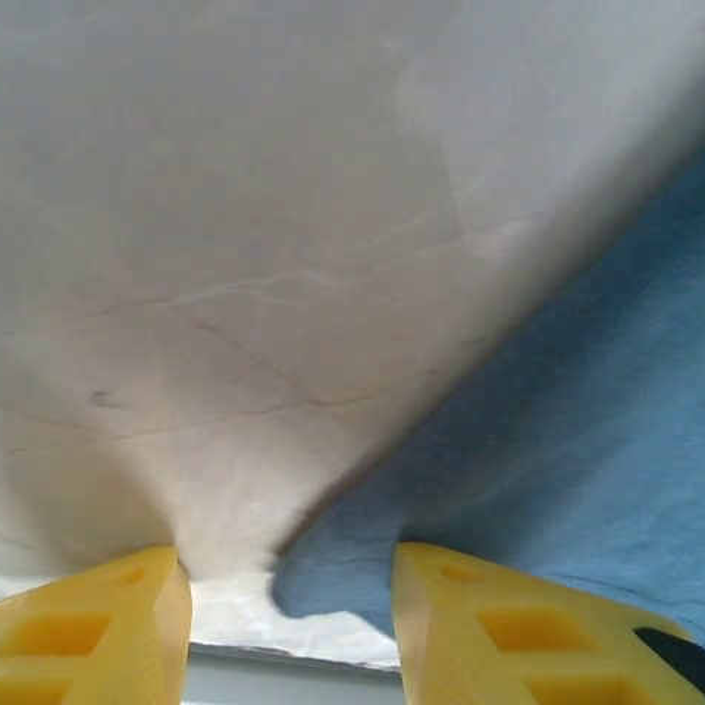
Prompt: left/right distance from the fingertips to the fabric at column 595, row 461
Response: 43 millimetres to the right

